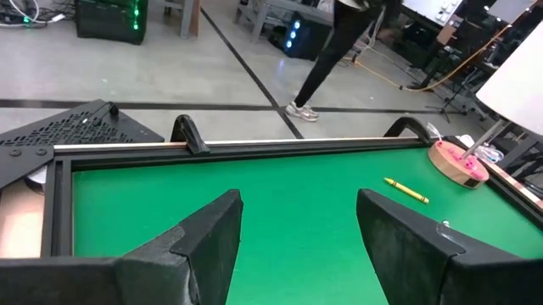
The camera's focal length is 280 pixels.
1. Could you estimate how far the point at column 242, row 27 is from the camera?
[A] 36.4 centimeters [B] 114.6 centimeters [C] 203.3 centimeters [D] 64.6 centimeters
C
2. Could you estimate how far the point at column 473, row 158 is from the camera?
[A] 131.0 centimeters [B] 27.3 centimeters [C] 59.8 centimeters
C
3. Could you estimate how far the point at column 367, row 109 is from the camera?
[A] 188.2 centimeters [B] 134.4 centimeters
A
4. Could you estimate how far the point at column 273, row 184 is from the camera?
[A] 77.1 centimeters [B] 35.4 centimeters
B
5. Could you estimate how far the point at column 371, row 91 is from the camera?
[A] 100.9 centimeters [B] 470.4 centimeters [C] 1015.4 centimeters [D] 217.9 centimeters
D
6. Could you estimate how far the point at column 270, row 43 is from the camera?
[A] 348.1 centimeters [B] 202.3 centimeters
B
